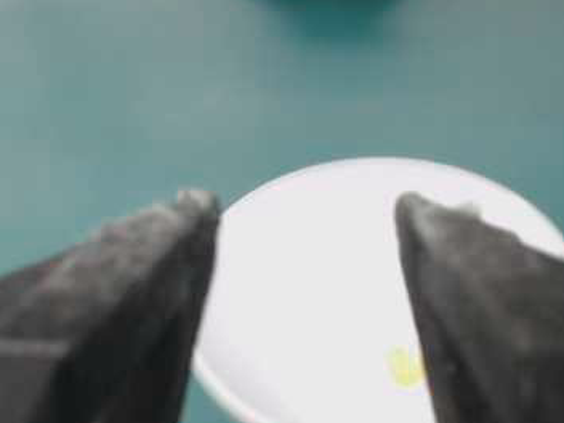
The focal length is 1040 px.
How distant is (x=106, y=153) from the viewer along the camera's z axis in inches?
22.93

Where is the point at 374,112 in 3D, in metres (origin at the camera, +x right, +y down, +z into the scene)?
(0.053, -0.056, 0.594)

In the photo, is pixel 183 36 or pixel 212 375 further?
pixel 183 36

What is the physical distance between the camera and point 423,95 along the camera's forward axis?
1.978ft

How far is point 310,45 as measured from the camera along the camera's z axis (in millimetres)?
652

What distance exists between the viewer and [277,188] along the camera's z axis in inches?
18.56

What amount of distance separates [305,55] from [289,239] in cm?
20.2

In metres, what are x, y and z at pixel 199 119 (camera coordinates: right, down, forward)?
(-0.047, -0.053, 0.600)

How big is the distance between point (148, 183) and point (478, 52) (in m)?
0.222

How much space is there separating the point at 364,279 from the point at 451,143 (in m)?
0.123

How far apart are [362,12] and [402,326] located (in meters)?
0.281

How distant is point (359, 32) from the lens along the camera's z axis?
660 millimetres

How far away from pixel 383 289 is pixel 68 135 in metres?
0.221

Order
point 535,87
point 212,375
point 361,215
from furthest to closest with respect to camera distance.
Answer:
point 535,87
point 361,215
point 212,375

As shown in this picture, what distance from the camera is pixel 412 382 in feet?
1.441

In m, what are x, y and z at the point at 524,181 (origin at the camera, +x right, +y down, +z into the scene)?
(0.127, -0.015, 0.539)

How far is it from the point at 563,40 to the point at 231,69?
0.676 feet

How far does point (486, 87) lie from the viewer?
605mm

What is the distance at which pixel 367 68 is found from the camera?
629 millimetres

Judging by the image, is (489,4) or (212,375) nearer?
(212,375)

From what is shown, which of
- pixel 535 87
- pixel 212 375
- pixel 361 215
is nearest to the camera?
pixel 212 375

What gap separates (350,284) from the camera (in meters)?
0.480

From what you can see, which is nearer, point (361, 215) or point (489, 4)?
point (361, 215)
